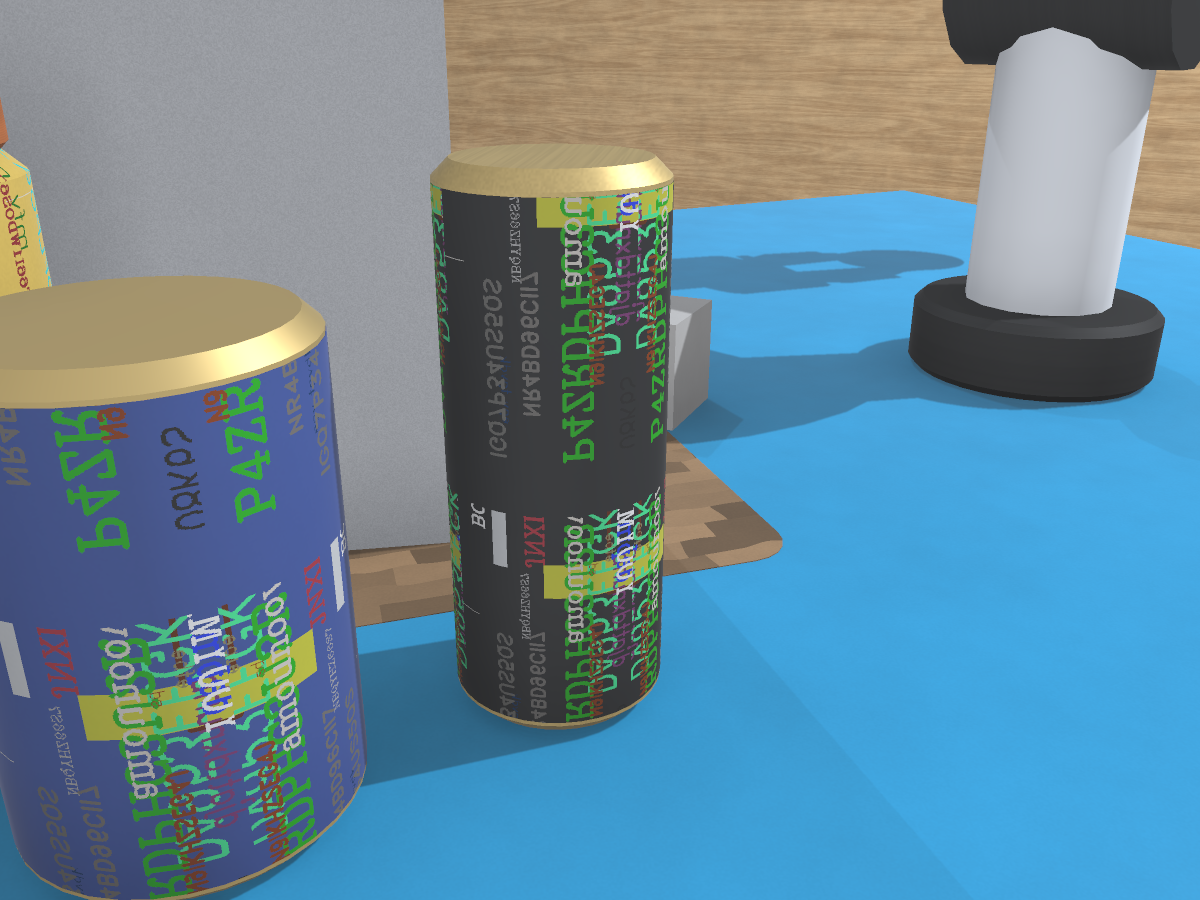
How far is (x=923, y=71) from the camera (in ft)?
9.571

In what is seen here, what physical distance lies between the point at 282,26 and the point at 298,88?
0.016 meters

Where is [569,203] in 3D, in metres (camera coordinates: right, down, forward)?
(-0.006, -0.048, 0.208)

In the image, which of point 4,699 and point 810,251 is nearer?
point 4,699

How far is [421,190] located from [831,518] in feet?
0.580

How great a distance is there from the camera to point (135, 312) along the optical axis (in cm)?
20.0

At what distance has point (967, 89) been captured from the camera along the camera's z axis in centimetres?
288.4

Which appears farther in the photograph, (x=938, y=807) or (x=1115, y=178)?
(x=1115, y=178)

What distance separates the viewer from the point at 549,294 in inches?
8.45

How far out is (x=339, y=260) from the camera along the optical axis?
31.1 cm

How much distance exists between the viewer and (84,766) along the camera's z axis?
0.191 meters

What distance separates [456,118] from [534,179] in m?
3.596

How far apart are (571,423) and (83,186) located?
0.542 ft

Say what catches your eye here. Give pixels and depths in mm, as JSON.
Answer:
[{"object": "can", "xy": [555, 422], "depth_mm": 225}]

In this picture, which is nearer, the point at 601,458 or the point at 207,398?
the point at 207,398

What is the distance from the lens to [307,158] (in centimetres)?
29.9

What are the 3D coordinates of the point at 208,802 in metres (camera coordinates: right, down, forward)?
(-0.073, 0.066, 0.199)

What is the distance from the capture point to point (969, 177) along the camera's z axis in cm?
295.8
